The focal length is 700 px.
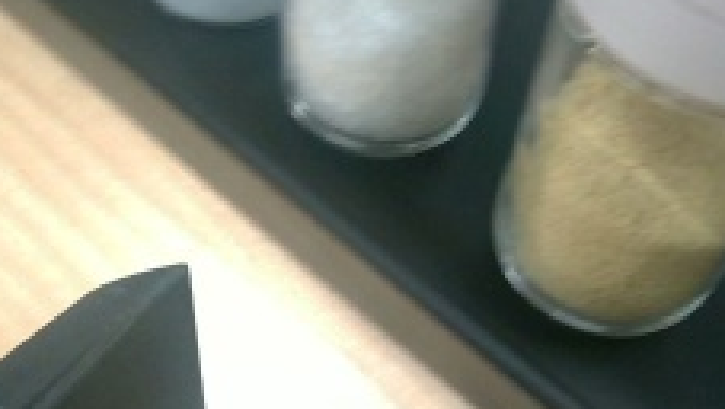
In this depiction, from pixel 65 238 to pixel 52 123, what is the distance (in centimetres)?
4.7

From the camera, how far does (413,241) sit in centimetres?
21.4

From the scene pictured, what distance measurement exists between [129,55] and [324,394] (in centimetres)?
14.9

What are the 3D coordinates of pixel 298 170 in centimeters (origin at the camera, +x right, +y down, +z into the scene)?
(-2.0, -1.1, 23.1)

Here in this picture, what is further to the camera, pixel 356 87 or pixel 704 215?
pixel 356 87

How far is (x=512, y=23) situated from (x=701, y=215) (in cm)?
15.7

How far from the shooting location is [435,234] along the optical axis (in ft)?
0.712

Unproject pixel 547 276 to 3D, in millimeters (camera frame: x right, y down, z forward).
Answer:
(52, 20, 190)

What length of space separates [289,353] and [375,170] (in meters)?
0.072

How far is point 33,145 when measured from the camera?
0.756 ft

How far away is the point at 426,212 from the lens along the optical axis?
0.731 feet

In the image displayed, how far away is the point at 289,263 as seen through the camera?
20.7cm

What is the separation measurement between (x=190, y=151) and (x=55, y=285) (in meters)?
0.059

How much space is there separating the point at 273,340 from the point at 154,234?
0.050 m

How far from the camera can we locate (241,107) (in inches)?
9.82

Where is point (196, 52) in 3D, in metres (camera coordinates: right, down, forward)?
(-0.059, -0.055, 0.266)

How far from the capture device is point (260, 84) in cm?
25.8

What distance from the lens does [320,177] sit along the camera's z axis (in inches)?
9.02

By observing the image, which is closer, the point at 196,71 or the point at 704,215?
the point at 704,215

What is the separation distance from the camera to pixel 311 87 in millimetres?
230

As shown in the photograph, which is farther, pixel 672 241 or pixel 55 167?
pixel 55 167
